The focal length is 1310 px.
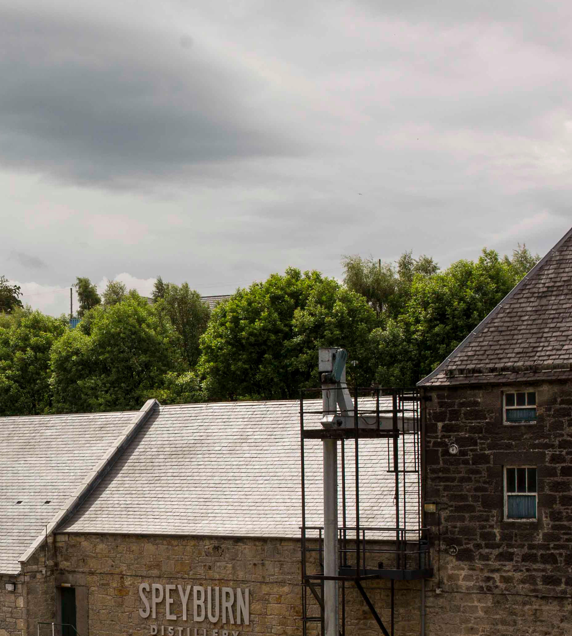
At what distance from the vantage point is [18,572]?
30.5 meters

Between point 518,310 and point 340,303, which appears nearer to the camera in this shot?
point 518,310

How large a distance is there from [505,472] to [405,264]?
44.8 meters

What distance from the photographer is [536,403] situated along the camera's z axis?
81.2 feet

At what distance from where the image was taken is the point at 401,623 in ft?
84.8

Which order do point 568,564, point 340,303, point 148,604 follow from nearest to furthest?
point 568,564
point 148,604
point 340,303

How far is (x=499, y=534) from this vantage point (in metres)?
24.9

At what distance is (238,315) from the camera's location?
176 feet

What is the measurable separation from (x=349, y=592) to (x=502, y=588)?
3419 millimetres

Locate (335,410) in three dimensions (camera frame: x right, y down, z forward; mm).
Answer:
(1017, 1880, 26518)

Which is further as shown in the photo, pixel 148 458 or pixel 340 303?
pixel 340 303

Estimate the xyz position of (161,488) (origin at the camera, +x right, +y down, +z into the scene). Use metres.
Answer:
(-3.03, 4.14, 31.56)

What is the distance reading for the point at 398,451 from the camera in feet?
90.9

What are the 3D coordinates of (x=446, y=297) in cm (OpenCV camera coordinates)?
(645, -78, 5245)

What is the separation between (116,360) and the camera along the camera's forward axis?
57235 mm

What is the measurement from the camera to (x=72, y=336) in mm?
58195

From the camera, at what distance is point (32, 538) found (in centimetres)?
3173

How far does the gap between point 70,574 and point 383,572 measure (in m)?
9.25

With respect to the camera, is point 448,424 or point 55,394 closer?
point 448,424

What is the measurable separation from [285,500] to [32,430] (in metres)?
10.9

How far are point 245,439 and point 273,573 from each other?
16.5 feet

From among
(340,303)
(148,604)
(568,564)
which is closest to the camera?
(568,564)

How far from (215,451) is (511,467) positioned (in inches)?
369
